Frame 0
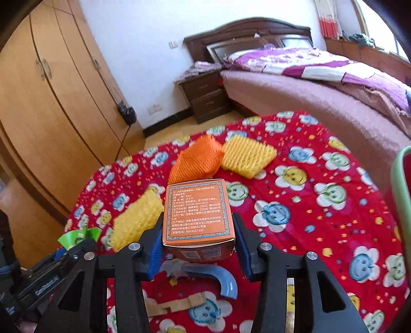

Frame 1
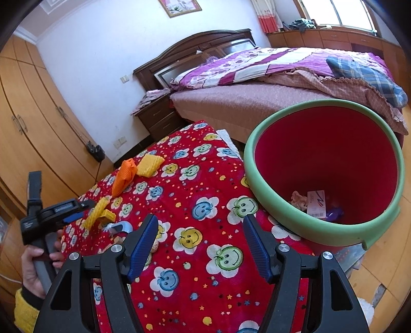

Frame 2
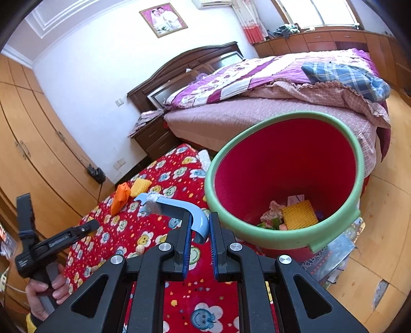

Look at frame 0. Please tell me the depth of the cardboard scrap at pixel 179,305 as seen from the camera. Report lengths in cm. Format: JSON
{"estimate_cm": 10.2}
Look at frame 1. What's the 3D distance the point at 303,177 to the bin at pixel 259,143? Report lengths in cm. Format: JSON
{"estimate_cm": 18.7}
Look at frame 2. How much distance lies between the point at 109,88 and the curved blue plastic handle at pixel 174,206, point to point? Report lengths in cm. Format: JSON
{"estimate_cm": 216.6}
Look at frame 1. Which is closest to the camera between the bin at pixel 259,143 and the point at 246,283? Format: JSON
{"estimate": "point at 246,283"}
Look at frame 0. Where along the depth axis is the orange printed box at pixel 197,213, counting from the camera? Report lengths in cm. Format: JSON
{"estimate_cm": 9.9}
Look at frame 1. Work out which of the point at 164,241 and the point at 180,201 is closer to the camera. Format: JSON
{"estimate": "point at 164,241"}
